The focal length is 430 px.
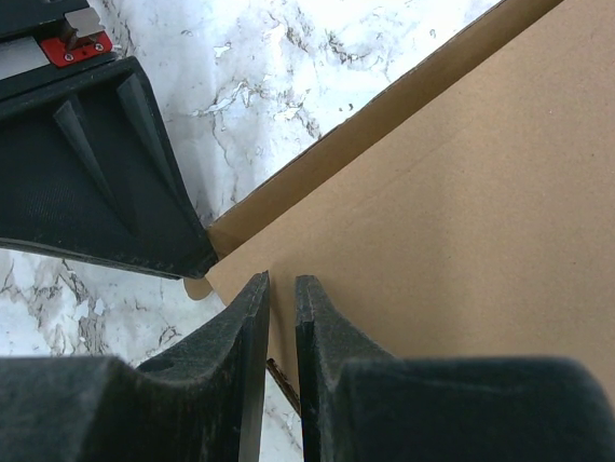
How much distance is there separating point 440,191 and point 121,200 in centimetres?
10.5

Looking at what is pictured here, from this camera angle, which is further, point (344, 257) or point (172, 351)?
point (344, 257)

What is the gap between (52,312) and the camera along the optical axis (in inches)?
8.63

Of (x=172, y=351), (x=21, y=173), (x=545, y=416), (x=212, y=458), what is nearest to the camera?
(x=545, y=416)

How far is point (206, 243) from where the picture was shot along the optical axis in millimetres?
164

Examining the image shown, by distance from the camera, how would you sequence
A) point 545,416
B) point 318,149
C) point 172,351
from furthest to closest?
point 318,149, point 172,351, point 545,416

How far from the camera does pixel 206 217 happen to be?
0.640 feet

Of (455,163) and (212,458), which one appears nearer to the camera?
(212,458)

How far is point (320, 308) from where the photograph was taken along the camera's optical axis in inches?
4.26

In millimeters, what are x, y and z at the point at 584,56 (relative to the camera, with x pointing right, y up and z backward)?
(86, 54, -132)

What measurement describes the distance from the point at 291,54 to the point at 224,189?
65mm

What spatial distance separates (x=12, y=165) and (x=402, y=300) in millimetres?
124

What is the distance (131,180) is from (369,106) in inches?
3.80

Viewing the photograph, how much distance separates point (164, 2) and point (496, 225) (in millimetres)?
173

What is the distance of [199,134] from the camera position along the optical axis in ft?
0.635

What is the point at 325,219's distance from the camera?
14.9 cm

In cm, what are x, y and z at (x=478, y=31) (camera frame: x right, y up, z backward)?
(6.5, 7.6, -16.2)

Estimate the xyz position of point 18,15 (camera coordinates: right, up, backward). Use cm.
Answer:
(-7.4, 5.5, -10.6)

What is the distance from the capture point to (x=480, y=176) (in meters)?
0.138

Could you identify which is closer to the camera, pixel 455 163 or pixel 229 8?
pixel 455 163

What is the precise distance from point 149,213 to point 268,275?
0.047m

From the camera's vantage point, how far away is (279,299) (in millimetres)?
153

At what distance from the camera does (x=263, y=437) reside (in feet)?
0.641
